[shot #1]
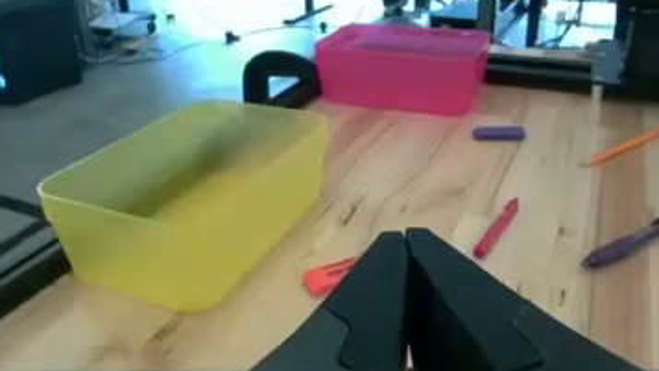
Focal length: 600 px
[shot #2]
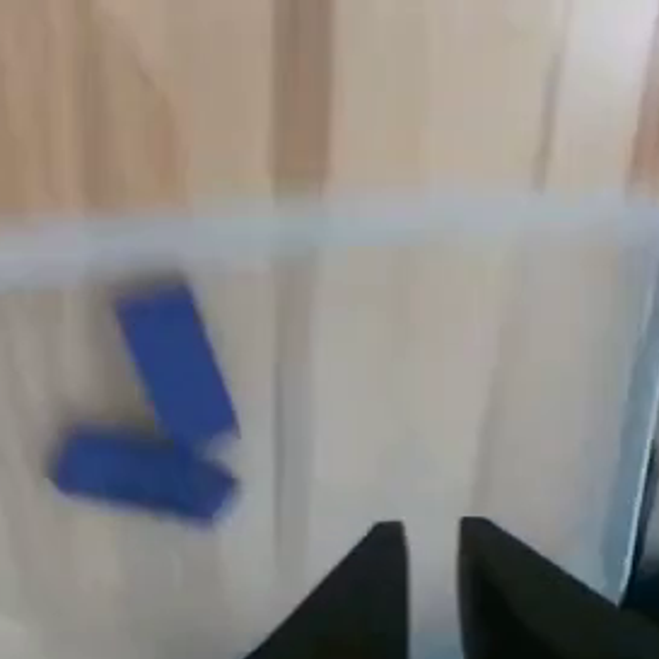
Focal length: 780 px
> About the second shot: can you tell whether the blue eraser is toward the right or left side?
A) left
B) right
A) left
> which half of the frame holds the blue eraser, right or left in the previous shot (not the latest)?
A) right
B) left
A) right
